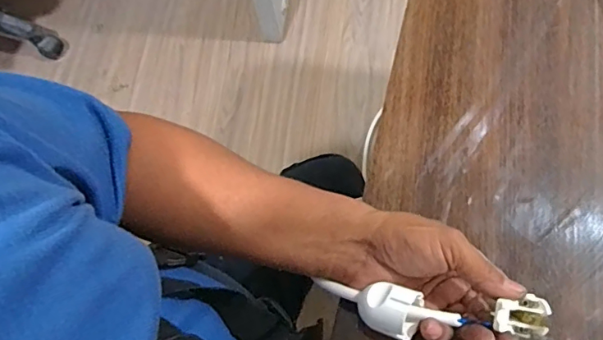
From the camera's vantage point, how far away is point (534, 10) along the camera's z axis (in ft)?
1.667

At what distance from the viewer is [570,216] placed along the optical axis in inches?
16.71

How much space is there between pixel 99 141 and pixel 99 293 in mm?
155

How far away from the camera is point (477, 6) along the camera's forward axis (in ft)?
1.689

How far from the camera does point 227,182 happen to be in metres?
0.395

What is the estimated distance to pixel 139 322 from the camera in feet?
0.900

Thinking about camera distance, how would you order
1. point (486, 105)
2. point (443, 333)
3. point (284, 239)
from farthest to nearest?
1. point (486, 105)
2. point (284, 239)
3. point (443, 333)

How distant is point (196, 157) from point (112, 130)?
0.061 metres

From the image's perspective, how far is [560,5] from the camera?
1.663 feet

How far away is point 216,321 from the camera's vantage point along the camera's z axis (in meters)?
0.392

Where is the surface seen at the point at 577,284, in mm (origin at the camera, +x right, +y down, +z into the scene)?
(235, 97, 402)

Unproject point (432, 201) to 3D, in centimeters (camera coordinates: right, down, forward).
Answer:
(11.9, 2.8, 44.3)

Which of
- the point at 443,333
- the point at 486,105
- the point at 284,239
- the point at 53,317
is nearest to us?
the point at 53,317

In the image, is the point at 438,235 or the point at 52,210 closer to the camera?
the point at 52,210

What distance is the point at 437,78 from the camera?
49.0 centimetres

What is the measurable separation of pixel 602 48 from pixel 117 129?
17.83 inches

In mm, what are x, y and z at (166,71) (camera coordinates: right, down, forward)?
(-356, -264, 1455)

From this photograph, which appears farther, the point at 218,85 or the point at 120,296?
the point at 218,85

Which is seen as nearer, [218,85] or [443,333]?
[443,333]

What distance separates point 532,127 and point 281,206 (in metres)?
0.253

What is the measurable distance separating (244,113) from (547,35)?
96.1 cm

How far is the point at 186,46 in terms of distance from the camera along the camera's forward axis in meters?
1.481

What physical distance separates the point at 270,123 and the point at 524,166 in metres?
0.958
